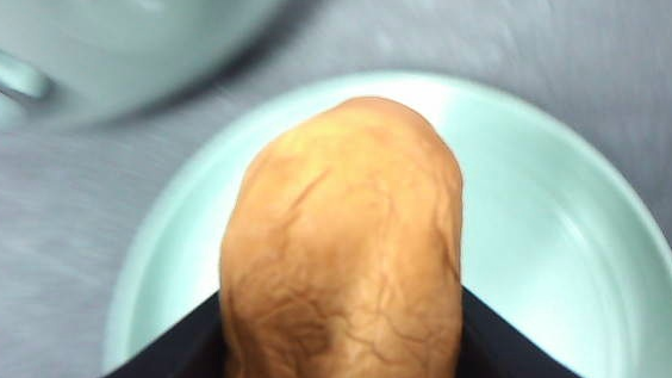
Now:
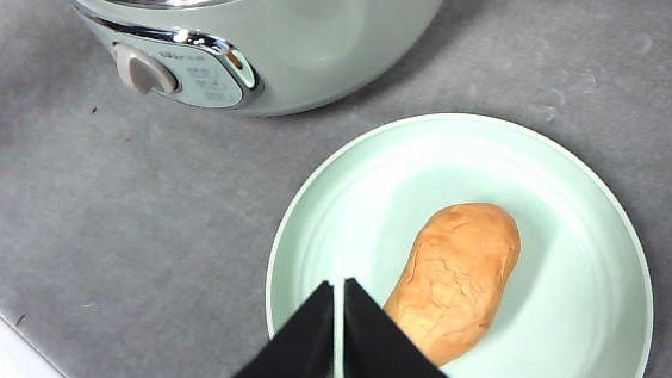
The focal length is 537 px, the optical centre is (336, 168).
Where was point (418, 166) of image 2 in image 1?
hidden
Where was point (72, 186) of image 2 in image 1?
out of view
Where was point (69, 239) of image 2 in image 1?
out of view
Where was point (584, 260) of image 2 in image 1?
[577, 263]
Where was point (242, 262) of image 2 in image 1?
[93, 349]
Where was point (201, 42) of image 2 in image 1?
out of view
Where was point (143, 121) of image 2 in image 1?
out of view
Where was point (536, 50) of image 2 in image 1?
out of view
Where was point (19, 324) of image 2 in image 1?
out of view
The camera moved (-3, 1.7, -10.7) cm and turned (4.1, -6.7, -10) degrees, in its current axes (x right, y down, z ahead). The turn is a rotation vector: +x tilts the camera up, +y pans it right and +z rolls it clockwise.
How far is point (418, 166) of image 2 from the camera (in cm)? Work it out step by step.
In image 1: hidden, so can't triangulate
Estimated depth: about 33.3 cm
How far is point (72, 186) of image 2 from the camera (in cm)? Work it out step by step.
In image 1: out of view, so can't triangulate
Estimated depth: about 39.7 cm
